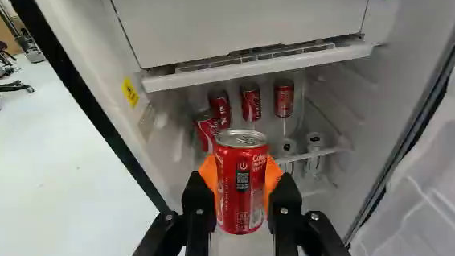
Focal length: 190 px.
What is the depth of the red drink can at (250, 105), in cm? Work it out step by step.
Real span ~ 11.0 cm
Endpoints: (249, 82), (252, 120)
Span in the image = sqrt((252 - 249)**2 + (120 - 82)**2) = 38 px
Distance = focal length * real span / span in the image = 190 * 11.0 / 38 = 55.0 cm
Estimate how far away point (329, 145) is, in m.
0.520
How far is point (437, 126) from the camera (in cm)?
21.8
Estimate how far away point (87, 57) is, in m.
0.179
